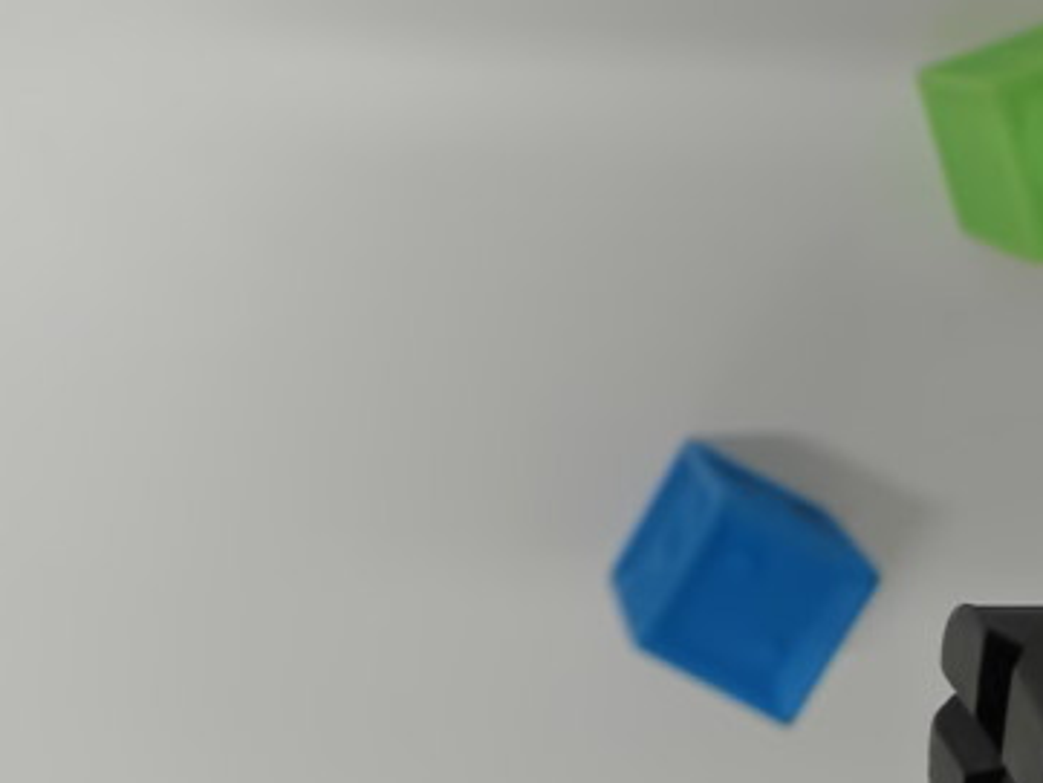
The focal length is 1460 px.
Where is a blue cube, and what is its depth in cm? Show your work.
Pixel: (743, 585)
Endpoints: (640, 527), (841, 640)
Size in pixels = √((841 − 640)² + (640 − 527)²) = 231 px
Actual size ≈ 6.9 cm
Depth = focal length × actual size ÷ size in pixels = 1460 × 6.9 ÷ 231 = 43.6 cm
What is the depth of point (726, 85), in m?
0.455
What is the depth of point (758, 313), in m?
0.466
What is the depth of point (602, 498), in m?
0.477
